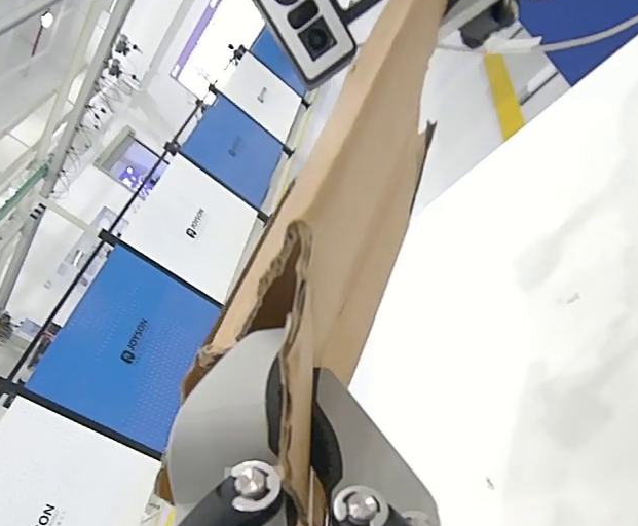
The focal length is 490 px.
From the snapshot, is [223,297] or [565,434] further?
[223,297]

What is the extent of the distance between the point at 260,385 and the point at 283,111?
602.6 cm

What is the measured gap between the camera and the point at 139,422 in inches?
112.82

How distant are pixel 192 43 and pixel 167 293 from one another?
4167 millimetres

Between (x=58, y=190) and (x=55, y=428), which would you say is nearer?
(x=55, y=428)

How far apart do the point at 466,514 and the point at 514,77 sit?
251.3 cm

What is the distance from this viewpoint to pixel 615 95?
51.8 centimetres

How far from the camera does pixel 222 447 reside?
3.83 inches

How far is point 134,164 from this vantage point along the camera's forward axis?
22.098ft

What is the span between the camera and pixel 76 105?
6.82 meters

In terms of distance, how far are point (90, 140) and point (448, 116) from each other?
5.36 meters

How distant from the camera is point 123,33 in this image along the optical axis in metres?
6.96

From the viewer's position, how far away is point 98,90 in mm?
6932

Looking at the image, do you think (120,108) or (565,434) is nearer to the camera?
(565,434)

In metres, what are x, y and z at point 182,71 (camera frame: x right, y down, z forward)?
(-1.722, -2.368, 6.765)

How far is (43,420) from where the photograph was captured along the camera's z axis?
2506 millimetres

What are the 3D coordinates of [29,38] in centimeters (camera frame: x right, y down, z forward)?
(-352.7, -271.6, 647.0)

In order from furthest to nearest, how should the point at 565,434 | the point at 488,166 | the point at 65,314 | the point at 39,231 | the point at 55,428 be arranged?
1. the point at 39,231
2. the point at 65,314
3. the point at 55,428
4. the point at 488,166
5. the point at 565,434

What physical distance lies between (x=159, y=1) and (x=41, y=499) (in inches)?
250.63

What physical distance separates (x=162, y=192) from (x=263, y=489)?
14.999 feet

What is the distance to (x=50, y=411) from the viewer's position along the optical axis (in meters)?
2.58

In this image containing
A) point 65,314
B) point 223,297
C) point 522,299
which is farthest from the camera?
point 223,297

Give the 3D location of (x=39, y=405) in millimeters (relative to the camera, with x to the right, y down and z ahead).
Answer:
(-1554, 763, 2570)
